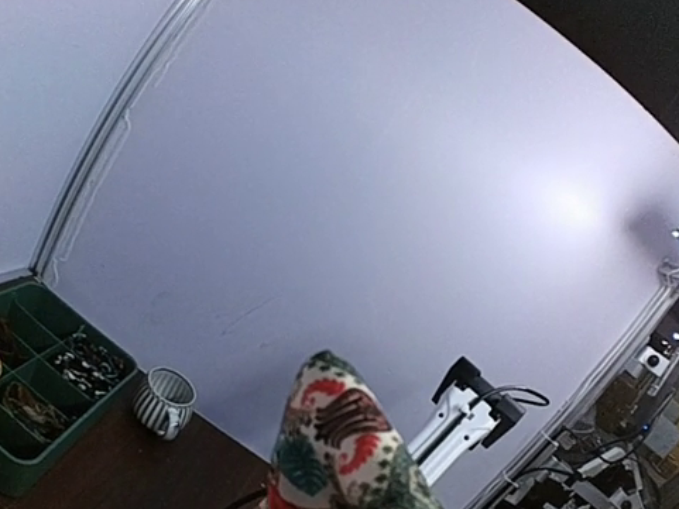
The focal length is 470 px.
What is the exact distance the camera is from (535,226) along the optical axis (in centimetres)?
76.8

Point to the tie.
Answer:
(347, 470)

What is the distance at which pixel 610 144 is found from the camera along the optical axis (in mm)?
735

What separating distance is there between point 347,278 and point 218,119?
36.7 cm

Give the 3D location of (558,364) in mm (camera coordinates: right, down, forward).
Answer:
(398, 197, 785)

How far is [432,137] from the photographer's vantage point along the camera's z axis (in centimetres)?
77.3

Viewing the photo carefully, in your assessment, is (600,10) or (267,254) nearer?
(267,254)

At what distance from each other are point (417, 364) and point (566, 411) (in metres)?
0.30

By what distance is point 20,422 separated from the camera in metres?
0.46

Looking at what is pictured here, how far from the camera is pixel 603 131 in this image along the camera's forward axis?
73.4 cm

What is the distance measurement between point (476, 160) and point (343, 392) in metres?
0.74

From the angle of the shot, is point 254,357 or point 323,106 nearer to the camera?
point 323,106

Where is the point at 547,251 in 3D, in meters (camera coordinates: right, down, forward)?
(0.359, -0.009, 0.769)

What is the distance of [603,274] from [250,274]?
0.63 m

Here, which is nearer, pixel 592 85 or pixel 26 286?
pixel 26 286

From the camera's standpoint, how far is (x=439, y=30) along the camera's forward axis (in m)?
0.75

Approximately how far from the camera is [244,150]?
811 millimetres

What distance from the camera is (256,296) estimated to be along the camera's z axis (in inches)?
32.98

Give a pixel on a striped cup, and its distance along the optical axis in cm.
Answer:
(167, 402), 65.6 cm
